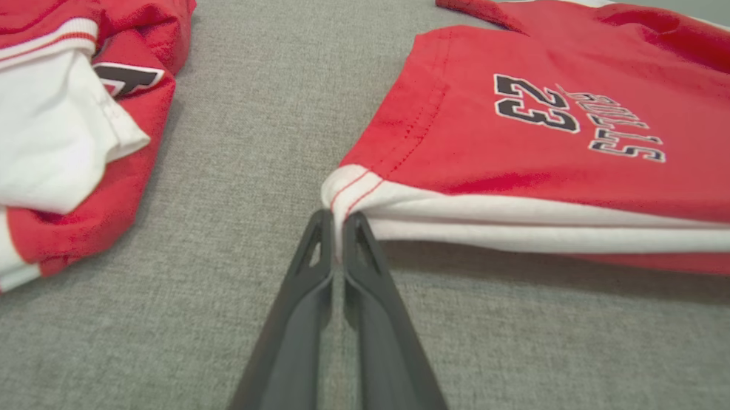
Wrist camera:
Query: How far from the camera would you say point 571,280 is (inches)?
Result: Point 571,280 appears at a camera distance of 5.1 in.
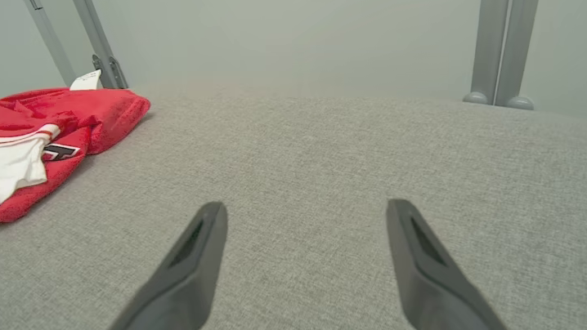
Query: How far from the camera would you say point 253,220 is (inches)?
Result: Point 253,220 appears at a camera distance of 10.0 in.
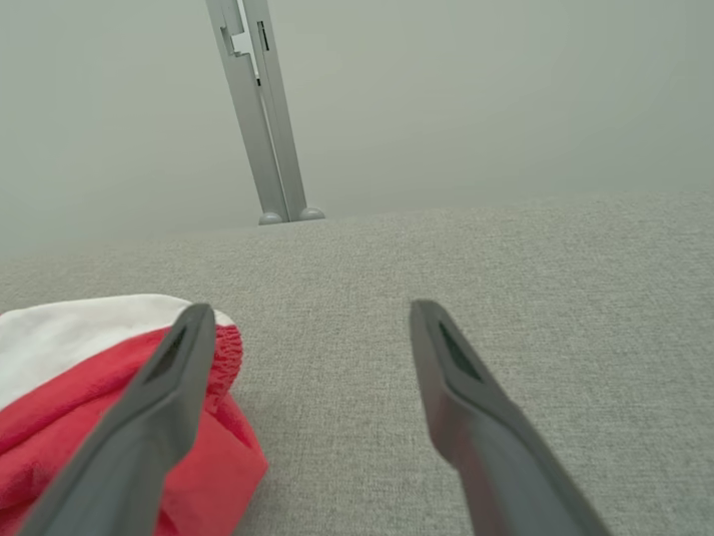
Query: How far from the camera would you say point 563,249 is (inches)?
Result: Point 563,249 appears at a camera distance of 13.0 in.
